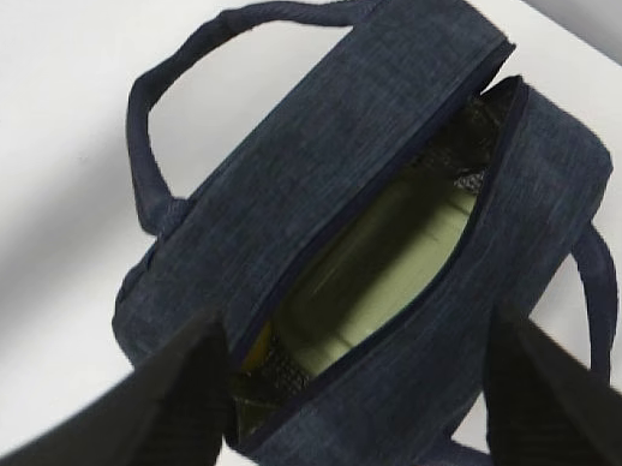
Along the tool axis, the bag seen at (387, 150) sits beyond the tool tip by 11.8 centimeters.
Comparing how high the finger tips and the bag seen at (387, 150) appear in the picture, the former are lower.
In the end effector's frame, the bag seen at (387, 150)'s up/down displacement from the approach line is 0.5 centimeters up.
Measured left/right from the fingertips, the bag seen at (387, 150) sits 1.5 centimeters right.
